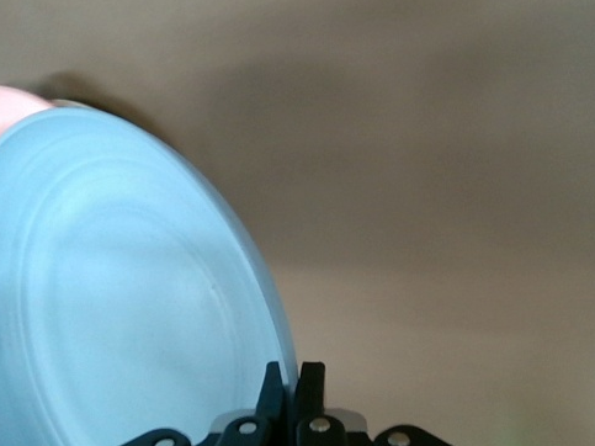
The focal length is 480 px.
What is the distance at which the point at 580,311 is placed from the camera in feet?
1.381

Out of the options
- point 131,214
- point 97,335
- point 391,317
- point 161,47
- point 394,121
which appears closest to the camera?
point 131,214

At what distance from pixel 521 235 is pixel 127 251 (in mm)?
334

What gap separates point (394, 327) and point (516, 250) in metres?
0.155

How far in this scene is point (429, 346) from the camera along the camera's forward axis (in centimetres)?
50.3

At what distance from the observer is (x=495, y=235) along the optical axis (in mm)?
416

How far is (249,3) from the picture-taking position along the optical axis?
0.401m

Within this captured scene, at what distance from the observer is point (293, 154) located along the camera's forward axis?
0.454 meters

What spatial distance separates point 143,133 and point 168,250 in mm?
55

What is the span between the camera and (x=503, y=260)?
0.425 m

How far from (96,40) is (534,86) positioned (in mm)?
403

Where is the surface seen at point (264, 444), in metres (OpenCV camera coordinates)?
(-0.008, 0.051, 0.112)

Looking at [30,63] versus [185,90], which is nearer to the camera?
[185,90]

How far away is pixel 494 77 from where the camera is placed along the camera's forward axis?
0.353 meters

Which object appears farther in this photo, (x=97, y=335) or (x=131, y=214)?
(x=97, y=335)

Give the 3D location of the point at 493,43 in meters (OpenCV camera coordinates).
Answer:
(0.146, -0.134, 0.343)

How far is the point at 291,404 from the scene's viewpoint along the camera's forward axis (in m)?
0.143

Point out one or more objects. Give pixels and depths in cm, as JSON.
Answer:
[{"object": "blue plate", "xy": [115, 300], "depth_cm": 22.4}]
